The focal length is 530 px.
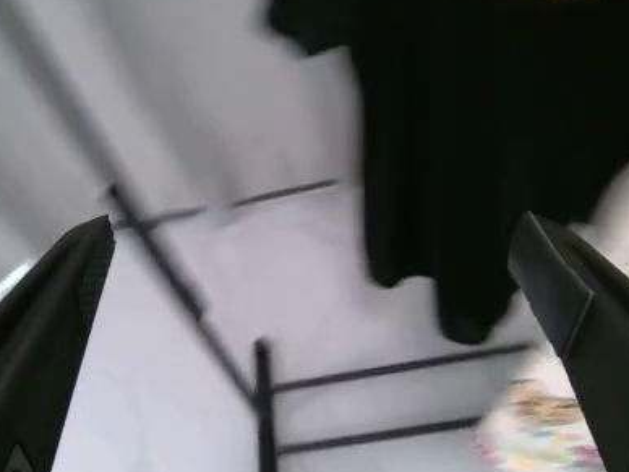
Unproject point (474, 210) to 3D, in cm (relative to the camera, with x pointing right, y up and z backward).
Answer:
(18.5, 3.0, -63.5)

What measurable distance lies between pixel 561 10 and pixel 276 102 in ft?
3.297

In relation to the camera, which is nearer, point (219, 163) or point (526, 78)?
point (526, 78)

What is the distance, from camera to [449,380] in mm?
1165

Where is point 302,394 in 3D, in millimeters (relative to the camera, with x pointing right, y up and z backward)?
(-29, -363, -1203)

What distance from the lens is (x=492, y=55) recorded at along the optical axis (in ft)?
1.611

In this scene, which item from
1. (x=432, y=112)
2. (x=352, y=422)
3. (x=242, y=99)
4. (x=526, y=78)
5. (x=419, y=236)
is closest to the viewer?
(x=526, y=78)

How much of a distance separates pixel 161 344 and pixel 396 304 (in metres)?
0.614

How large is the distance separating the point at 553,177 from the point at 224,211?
3.839 ft

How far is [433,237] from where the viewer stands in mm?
707

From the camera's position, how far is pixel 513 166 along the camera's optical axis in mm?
557

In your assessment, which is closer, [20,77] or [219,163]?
[20,77]

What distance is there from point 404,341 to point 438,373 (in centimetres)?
10.9

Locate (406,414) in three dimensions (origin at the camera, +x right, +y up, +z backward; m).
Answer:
(0.193, -0.380, -1.137)

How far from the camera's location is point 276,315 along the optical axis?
135.7cm

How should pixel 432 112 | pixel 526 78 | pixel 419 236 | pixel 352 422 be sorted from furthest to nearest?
pixel 352 422
pixel 419 236
pixel 432 112
pixel 526 78

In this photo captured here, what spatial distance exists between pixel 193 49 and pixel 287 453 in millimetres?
934

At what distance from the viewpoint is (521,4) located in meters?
0.446

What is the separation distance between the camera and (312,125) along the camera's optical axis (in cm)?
142.3

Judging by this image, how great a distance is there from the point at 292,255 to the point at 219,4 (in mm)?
660

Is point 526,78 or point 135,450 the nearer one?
point 526,78

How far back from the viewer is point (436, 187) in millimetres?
646

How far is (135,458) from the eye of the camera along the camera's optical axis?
3.861 ft
